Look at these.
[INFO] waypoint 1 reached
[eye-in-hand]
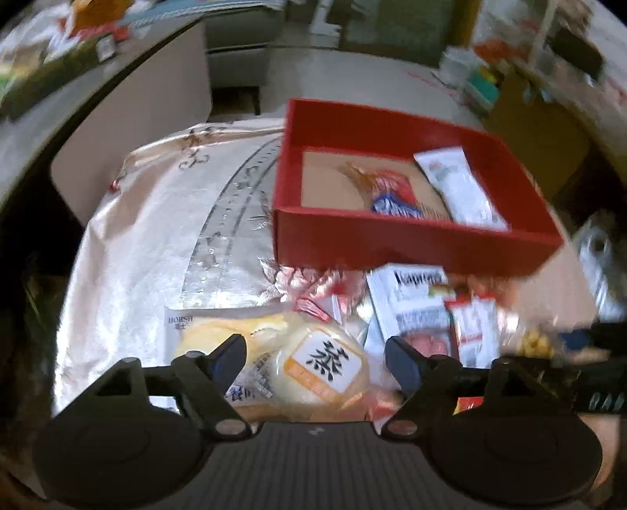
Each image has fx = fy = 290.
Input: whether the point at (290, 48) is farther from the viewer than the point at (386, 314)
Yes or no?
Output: Yes.
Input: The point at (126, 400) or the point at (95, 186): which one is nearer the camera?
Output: The point at (126, 400).
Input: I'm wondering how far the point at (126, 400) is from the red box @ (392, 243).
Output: 20.0 cm.
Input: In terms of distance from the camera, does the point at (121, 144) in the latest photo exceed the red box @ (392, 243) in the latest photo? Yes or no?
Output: Yes.
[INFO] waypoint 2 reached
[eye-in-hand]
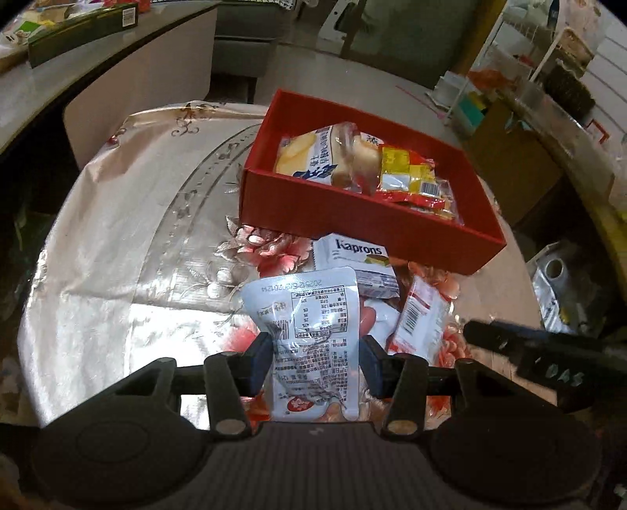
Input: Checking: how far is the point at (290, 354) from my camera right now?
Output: 14.3 cm.
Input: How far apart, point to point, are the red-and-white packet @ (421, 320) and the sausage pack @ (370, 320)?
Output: 4.9 cm.
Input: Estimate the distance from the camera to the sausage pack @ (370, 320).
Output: 24.9 cm.
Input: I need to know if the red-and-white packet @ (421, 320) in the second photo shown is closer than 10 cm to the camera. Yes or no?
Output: No.
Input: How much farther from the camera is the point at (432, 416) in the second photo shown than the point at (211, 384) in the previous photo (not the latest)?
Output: 15.6 cm.
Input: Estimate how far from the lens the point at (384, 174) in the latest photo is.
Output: 29.4 cm.
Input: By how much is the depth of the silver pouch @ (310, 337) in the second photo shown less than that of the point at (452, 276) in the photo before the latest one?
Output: 11.5 cm.
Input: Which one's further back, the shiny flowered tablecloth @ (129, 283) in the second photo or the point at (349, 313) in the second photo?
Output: The shiny flowered tablecloth @ (129, 283) in the second photo.
